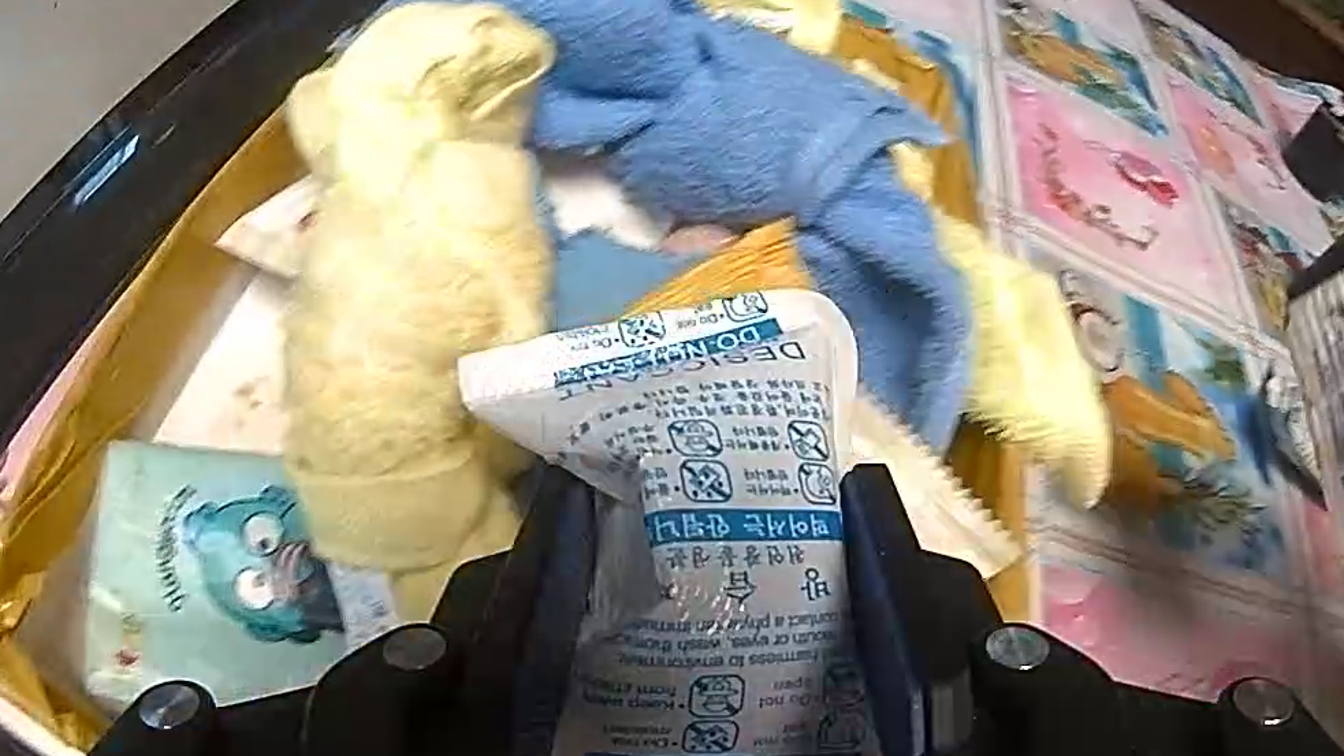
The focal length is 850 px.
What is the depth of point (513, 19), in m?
0.168
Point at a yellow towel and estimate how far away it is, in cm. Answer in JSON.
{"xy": [424, 265], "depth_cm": 13.1}
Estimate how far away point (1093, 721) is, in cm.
6.1
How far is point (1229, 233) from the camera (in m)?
0.406
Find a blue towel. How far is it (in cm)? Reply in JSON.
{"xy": [721, 123], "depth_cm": 19.5}
